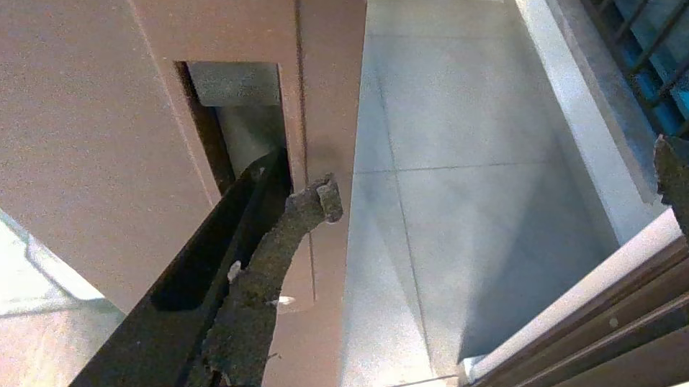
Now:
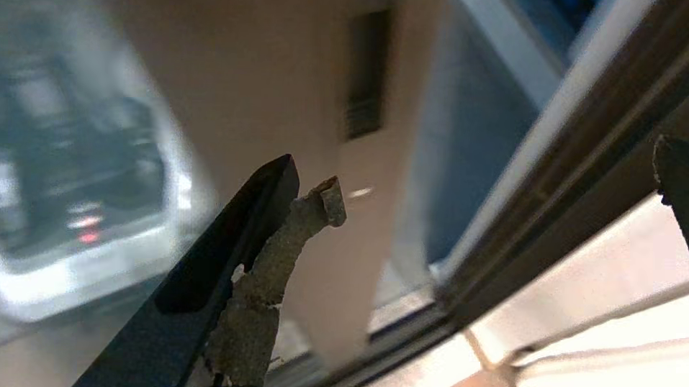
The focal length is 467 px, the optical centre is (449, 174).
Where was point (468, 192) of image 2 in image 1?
[520, 292]
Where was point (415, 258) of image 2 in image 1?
[449, 346]
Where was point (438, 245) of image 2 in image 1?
[480, 339]
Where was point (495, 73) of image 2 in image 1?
[576, 180]
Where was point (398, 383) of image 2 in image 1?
out of view
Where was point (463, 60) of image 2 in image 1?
[546, 159]
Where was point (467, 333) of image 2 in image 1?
out of view
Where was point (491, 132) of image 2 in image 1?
[558, 237]
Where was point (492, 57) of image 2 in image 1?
[575, 164]
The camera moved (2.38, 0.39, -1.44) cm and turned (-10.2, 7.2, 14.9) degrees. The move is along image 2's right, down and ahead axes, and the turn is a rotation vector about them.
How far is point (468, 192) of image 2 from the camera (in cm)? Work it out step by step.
In image 1: (520, 292)
Lens distortion: small
Without the rotation = (520, 292) rotated by (10.2, -7.2, -14.9) degrees = (476, 193)
Disparity in x = 476 - 468 = 8 px, too small to triangulate
Estimated depth ~ 133.3 cm
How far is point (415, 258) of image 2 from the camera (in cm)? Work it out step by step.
In image 1: (449, 346)
Lens distortion: small
Without the rotation = (449, 346) rotated by (10.2, -7.2, -14.9) degrees = (424, 260)
Disparity in x = 424 - 415 = 9 px, too small to triangulate
Estimated depth ~ 123.2 cm
